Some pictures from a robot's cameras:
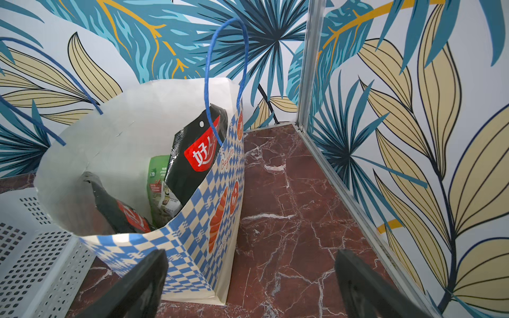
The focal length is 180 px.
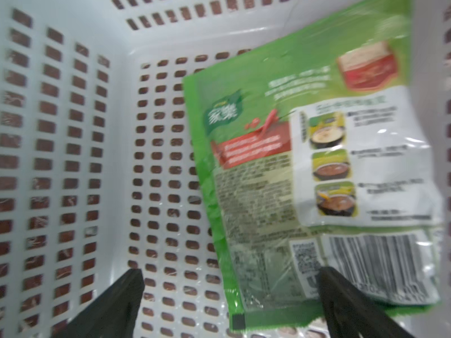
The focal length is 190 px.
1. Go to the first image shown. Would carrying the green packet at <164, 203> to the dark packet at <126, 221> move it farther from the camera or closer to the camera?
closer
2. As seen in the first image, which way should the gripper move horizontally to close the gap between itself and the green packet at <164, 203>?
left
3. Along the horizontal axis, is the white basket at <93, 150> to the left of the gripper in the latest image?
yep
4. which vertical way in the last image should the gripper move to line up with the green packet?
up
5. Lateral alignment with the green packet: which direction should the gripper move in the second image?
right
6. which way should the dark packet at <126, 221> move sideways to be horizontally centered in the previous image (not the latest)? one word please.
right
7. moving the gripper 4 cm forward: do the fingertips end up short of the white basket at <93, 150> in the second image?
yep
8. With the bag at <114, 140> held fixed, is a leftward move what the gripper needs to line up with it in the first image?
yep
